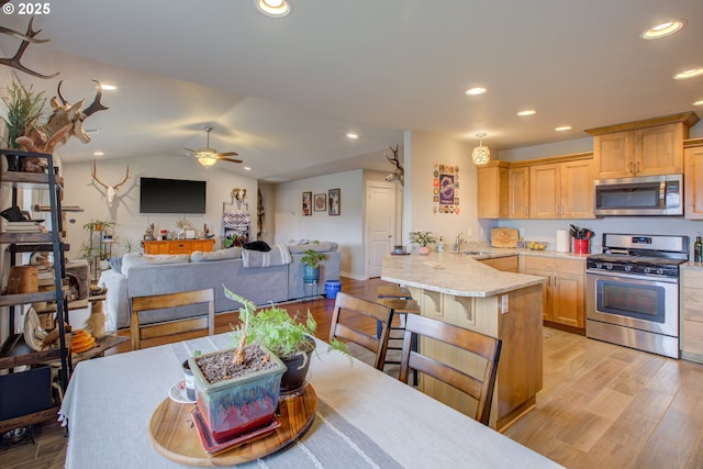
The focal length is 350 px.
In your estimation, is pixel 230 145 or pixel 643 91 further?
pixel 230 145

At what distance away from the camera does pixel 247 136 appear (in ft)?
20.6

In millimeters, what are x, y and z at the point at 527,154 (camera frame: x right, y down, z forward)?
(2512, -1143, 4949)

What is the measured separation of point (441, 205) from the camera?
14.6 feet

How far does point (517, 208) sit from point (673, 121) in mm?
1788

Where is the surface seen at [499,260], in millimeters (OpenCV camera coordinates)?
(1748, 312, 4109)

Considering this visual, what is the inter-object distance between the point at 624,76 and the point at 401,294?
2302 millimetres

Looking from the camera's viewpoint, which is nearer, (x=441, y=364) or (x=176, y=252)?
(x=441, y=364)

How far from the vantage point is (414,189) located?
13.5 ft

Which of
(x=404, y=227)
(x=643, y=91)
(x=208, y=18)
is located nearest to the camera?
(x=208, y=18)

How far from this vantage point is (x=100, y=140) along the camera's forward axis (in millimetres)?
5648

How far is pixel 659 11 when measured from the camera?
1740mm

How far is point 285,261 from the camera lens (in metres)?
5.04

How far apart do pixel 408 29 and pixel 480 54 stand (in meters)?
0.59

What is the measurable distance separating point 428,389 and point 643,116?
3.44 m

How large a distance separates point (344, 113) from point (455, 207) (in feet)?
6.67

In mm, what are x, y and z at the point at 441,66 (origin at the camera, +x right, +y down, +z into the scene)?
(622, -1167, 2412)

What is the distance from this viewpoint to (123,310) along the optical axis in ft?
13.0

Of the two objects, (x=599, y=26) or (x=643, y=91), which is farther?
(x=643, y=91)

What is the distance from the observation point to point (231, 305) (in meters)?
4.62

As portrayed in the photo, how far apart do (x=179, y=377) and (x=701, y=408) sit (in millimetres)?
3286

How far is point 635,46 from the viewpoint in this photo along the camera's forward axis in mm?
2096

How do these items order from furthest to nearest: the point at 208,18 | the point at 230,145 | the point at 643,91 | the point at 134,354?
the point at 230,145 → the point at 643,91 → the point at 208,18 → the point at 134,354
